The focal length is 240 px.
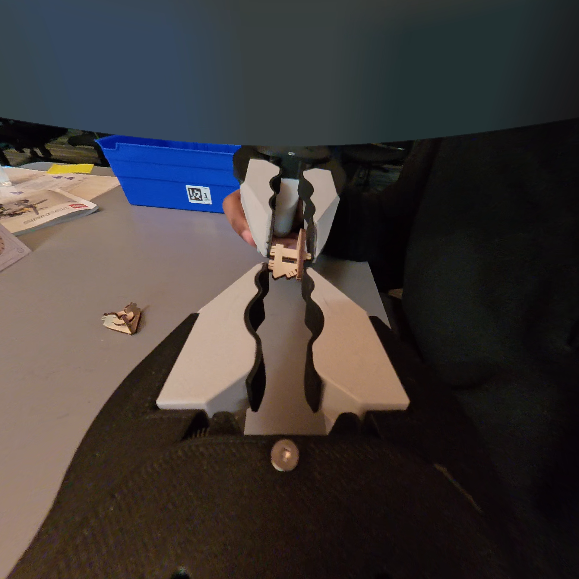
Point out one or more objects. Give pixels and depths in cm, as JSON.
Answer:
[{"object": "blue bin", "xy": [169, 175], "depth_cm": 39.7}, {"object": "grey table", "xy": [125, 266], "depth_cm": 30.5}, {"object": "small light wooden assembly", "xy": [286, 261], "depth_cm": 14.4}]

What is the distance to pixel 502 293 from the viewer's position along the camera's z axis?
6.79 inches

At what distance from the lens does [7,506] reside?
134 millimetres

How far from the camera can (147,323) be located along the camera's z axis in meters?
0.238

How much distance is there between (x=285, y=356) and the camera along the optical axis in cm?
22.0

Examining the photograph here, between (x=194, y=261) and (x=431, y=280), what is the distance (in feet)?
0.913

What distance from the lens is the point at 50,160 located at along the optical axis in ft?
7.419

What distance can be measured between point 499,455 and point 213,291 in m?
0.273

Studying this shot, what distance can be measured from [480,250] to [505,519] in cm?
19.6

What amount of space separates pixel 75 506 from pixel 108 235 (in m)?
0.401

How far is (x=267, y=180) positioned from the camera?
0.580 feet

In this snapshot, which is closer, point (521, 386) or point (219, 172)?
point (521, 386)

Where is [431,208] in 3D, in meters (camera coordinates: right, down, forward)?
(0.138, -0.079, 0.237)

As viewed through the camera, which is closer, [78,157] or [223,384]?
[223,384]

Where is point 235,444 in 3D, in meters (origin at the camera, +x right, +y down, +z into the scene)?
(-0.011, 0.033, 0.052)

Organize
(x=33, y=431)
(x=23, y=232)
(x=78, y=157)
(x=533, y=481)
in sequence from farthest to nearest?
(x=78, y=157)
(x=23, y=232)
(x=33, y=431)
(x=533, y=481)

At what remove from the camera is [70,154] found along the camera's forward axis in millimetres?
2440

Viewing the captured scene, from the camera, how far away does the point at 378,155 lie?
1988 millimetres
